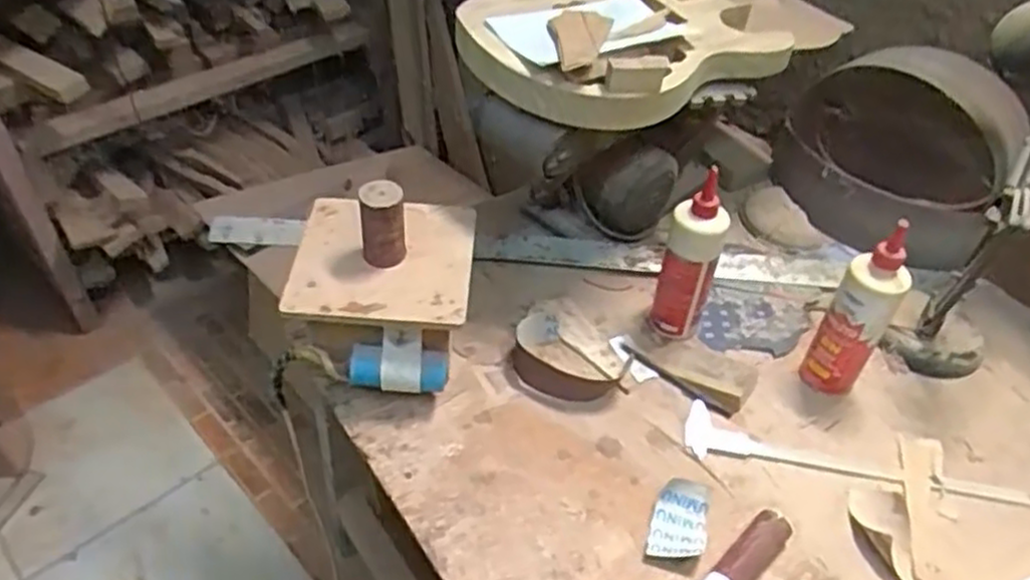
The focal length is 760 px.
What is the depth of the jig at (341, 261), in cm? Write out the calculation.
Endpoints: (293, 261), (472, 261)
Physical size ≈ 20.5 cm
Size in pixels = 472 - 293 = 179 px
Depth = focal length * physical size / size in pixels = 760 * 20.5 / 179 = 87.0 cm
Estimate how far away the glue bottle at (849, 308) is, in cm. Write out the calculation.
Endpoints: (909, 222), (810, 387)
Physical size ≈ 22.7 cm
Size in pixels = sqrt((909 - 810)^2 + (387 - 222)^2) = 192 px
Depth = focal length * physical size / size in pixels = 760 * 22.7 / 192 = 89.9 cm
